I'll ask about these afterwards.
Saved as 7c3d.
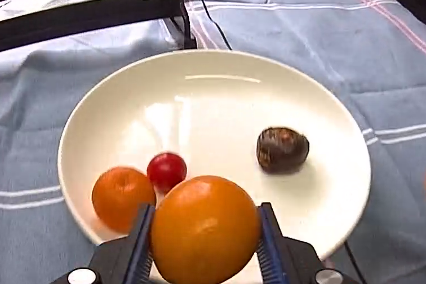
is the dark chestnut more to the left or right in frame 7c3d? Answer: Right
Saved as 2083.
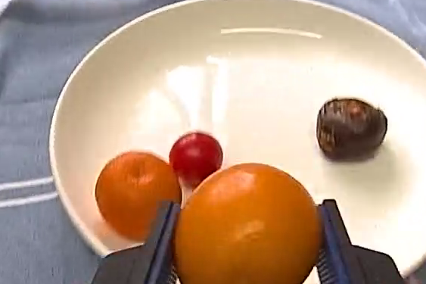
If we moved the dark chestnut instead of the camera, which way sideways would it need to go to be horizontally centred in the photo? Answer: Left
